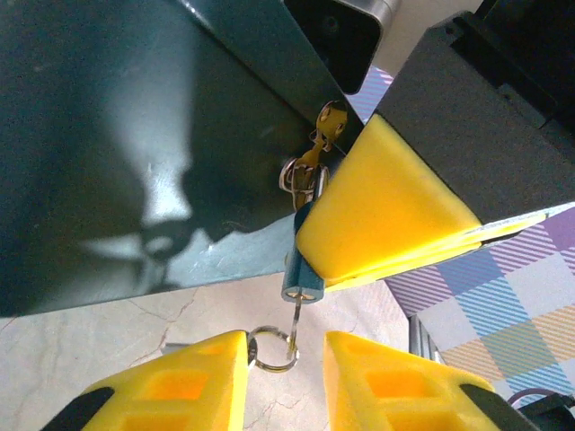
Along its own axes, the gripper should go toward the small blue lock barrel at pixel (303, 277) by 5 mm to the right and 19 mm up.
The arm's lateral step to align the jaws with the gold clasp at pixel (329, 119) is 13 mm to the right.
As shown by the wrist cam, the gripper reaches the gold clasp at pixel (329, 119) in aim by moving up.
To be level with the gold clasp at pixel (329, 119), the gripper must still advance 36 mm.
